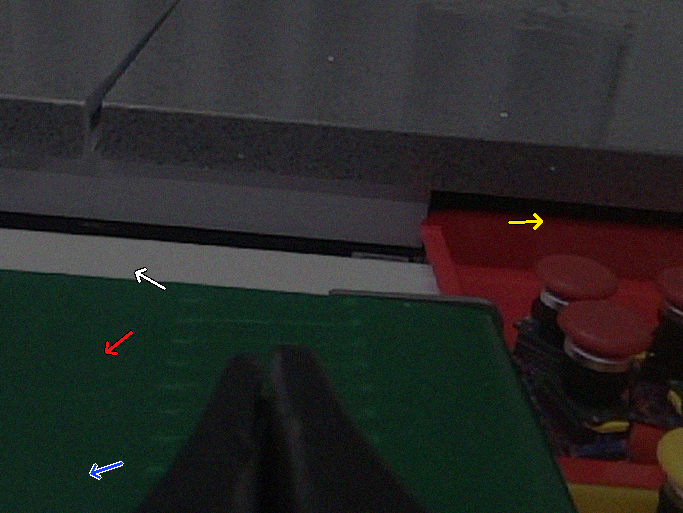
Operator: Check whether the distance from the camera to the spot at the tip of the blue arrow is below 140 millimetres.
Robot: no
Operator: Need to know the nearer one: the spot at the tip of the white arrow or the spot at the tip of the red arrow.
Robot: the spot at the tip of the red arrow
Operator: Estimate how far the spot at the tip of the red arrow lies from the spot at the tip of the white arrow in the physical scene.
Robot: 199 millimetres
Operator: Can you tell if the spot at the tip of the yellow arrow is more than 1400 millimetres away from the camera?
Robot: no
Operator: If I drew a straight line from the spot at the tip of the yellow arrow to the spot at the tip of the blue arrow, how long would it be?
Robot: 371 millimetres
